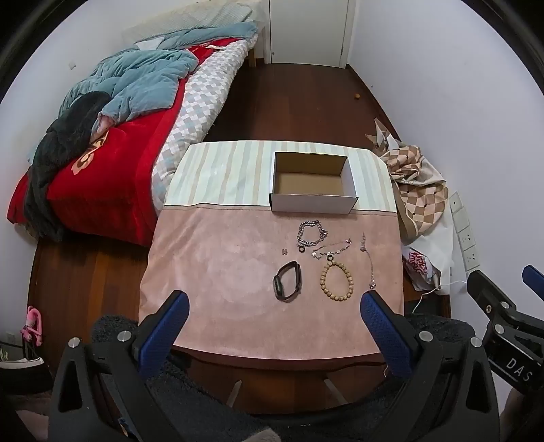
Estimate depth: the box at (313, 184). I need it in cm. No need to be exact. Just the number.
48
How much more depth does the bed at (112, 146) have than the desk at (218, 272)? I need it in cm. No need to be exact. Just the number.
11
I need to know which is nearer the camera, the surface at (289, 191) or the surface at (446, 217).
surface at (289, 191)
30 cm: is the surface at (146, 196) farther than that from the camera? Reply YES or NO.
YES
I need the depth offset of the surface at (379, 207) relative to the surface at (160, 339), please. I need it in cm. No need to be exact. Just the number.
39
Need depth of the surface at (319, 139) from the camera. I need it in cm. No need to be exact. Just the number.
118
how far away is the surface at (370, 127) from the camera in this shot
I need it in cm. No need to be exact. Just the number.
126
